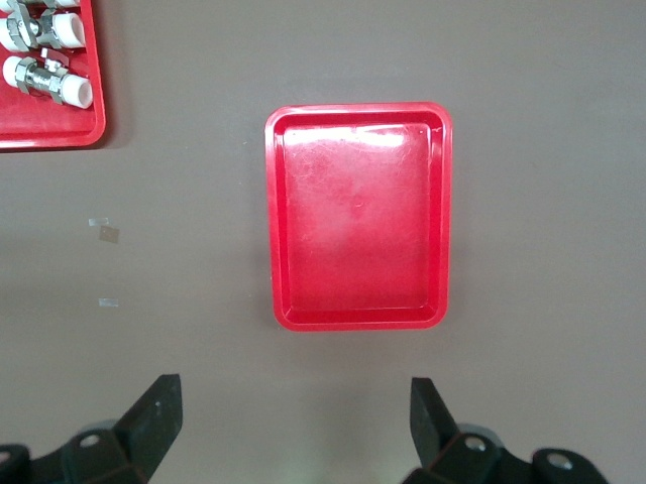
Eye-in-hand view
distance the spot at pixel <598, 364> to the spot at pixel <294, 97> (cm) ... 64.3
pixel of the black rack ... Black rack not found.
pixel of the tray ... <358, 217>
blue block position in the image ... Blue block not visible.
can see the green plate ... No.
